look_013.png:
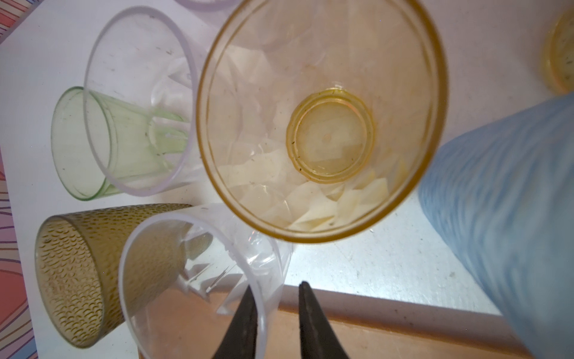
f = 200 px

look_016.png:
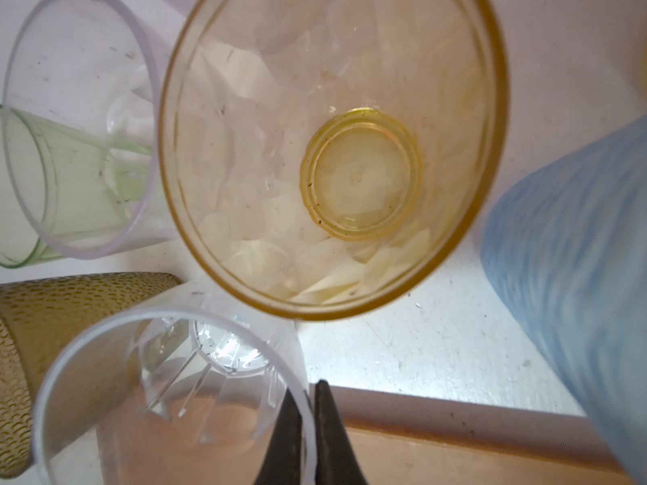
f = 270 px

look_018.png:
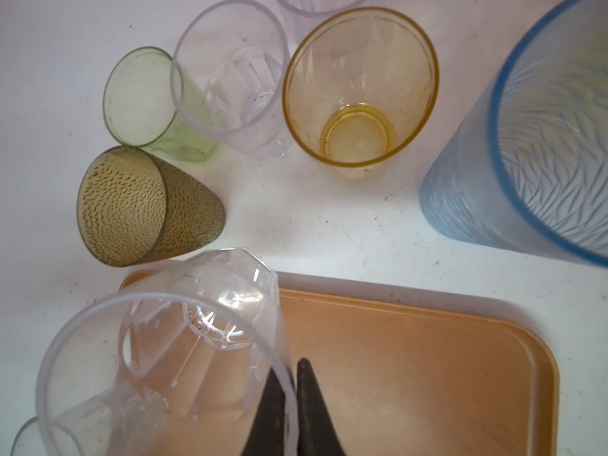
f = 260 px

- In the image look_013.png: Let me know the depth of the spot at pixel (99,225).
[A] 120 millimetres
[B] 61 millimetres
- A
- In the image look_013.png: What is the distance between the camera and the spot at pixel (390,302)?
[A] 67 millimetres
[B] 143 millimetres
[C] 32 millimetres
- B
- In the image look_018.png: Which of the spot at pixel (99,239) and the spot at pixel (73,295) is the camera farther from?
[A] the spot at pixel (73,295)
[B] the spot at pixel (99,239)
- A
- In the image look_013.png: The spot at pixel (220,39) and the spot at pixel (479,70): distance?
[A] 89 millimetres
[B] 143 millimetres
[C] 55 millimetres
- B
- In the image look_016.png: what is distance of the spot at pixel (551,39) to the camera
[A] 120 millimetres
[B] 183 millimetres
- A
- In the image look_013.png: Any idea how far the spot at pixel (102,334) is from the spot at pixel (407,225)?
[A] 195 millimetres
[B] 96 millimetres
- A
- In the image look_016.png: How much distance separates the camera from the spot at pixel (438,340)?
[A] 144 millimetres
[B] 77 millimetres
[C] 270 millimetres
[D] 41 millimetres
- A
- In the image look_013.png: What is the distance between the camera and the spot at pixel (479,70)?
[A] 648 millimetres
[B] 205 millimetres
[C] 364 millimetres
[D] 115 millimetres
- D
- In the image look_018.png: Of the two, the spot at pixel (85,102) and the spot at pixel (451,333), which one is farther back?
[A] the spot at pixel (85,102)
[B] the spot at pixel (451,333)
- A
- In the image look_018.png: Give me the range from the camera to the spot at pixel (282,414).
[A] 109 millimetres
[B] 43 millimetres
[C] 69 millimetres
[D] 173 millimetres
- C
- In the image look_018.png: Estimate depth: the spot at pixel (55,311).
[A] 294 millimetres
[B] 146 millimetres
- A
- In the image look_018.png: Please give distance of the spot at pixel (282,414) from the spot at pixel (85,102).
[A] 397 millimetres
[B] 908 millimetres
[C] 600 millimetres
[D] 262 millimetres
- A
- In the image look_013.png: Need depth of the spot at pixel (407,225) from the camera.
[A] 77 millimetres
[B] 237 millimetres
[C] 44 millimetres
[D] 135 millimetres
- D
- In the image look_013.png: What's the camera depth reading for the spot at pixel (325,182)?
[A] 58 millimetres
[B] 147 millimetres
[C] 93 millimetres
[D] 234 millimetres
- B
